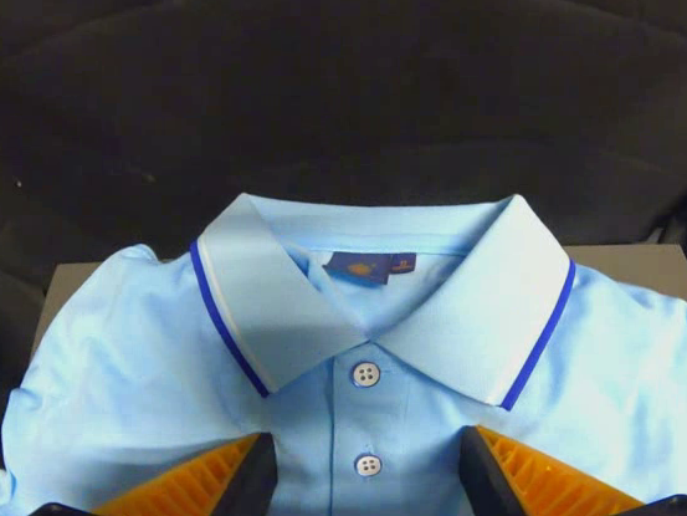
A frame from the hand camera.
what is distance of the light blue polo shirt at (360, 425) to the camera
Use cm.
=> Maybe 14.1 cm.
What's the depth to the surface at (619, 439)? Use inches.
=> The depth is 5.0 in.
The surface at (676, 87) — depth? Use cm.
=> 48.9 cm or so.
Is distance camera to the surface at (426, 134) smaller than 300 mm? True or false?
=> False
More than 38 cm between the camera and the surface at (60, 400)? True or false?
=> False
